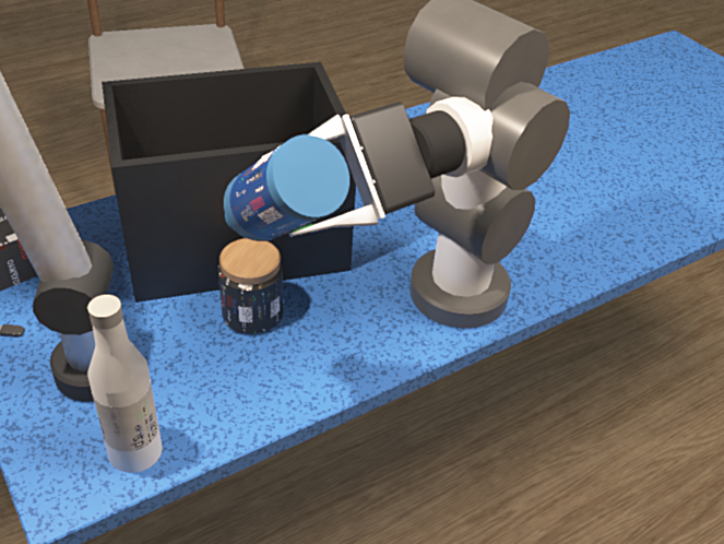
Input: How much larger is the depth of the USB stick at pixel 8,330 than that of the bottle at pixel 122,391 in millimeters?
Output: 228 millimeters
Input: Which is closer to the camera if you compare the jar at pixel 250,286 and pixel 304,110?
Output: the jar at pixel 250,286
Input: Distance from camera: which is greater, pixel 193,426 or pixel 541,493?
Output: pixel 541,493
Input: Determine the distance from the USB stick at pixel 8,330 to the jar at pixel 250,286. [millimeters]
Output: 320 millimeters
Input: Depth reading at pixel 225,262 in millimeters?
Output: 1049 millimeters
